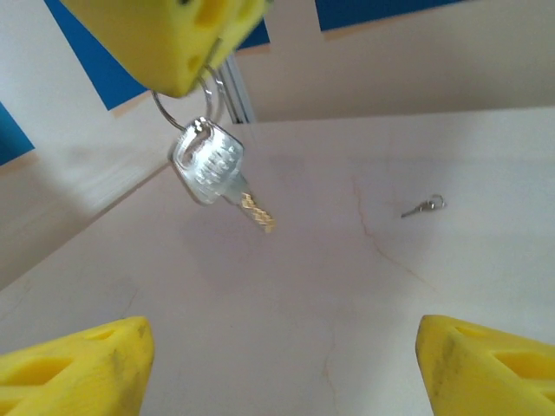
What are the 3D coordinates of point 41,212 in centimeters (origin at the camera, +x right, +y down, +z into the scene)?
(-34.2, 0.7, 48.7)

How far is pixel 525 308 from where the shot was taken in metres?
0.222

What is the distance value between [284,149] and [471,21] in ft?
1.028

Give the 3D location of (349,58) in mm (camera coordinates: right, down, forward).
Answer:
(124, -257, 584)

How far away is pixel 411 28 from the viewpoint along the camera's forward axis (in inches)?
20.02

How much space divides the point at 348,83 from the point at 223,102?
0.282 meters

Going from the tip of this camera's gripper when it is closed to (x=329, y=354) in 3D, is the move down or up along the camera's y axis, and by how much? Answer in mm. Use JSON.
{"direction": "down", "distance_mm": 68}

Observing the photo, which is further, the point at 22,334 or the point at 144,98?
the point at 144,98

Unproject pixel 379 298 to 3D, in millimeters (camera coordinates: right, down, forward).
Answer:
(78, 70, 262)

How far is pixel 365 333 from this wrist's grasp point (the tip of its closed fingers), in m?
0.169

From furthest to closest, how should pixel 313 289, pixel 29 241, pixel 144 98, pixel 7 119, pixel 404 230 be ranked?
1. pixel 144 98
2. pixel 29 241
3. pixel 7 119
4. pixel 404 230
5. pixel 313 289

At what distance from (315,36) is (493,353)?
0.621m

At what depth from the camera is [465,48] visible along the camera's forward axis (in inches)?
19.15

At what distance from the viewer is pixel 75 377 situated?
0.063 metres

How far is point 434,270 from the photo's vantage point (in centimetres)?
26.8

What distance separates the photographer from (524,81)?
0.471m

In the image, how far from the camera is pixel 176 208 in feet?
1.588

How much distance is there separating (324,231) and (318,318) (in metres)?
0.104

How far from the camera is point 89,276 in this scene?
40.4 cm

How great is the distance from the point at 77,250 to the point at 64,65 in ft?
0.894

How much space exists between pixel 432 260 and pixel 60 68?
1.810ft

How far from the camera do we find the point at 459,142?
1.344 ft

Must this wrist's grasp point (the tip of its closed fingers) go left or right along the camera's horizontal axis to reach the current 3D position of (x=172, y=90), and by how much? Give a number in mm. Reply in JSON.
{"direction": "left", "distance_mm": 29}

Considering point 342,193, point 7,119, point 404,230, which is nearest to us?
point 404,230

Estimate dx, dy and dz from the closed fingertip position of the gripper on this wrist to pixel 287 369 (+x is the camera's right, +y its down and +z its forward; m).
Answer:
(0.005, 0.078, 0.143)

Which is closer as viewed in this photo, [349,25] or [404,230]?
[404,230]

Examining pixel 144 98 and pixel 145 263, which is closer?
pixel 145 263
